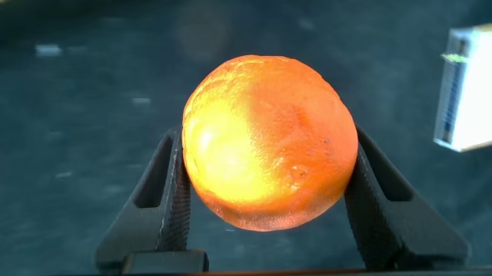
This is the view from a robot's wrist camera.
The camera sees the orange at <270, 144> at a depth of 7.7 centimetres.
Width-wise, the orange at <270, 144> comes in at 6.4 centimetres.
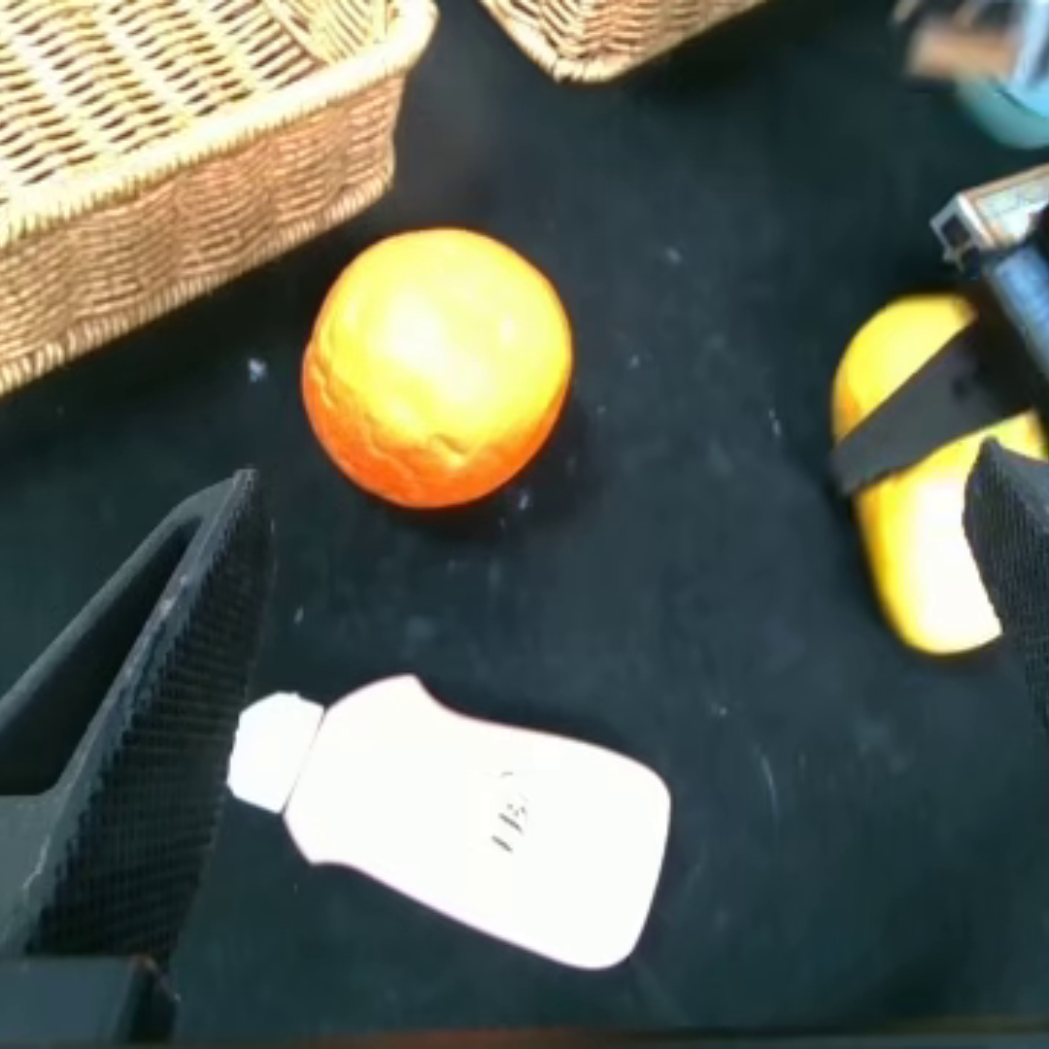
The camera sees the bottle at <496, 817> at a depth of 23.4 centimetres.
